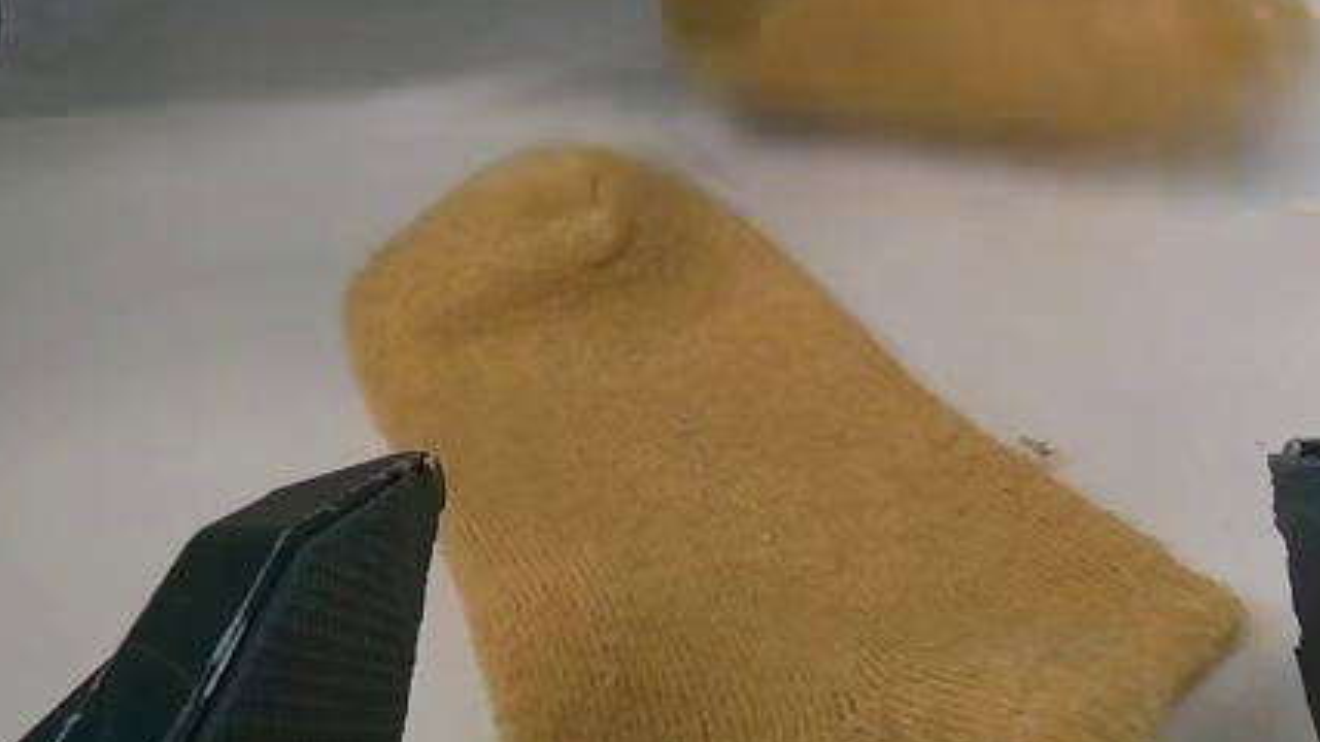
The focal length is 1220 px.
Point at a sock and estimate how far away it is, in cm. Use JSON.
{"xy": [833, 675], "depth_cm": 14.0}
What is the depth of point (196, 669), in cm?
6.6
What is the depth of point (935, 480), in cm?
16.9
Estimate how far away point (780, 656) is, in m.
0.143
